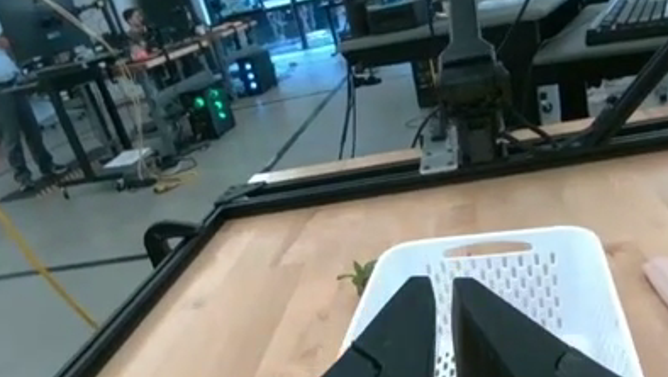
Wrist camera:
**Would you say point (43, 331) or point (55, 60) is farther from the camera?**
point (55, 60)

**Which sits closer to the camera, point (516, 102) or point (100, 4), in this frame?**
point (516, 102)

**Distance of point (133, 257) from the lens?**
9.3 feet

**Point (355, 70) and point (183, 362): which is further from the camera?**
point (355, 70)

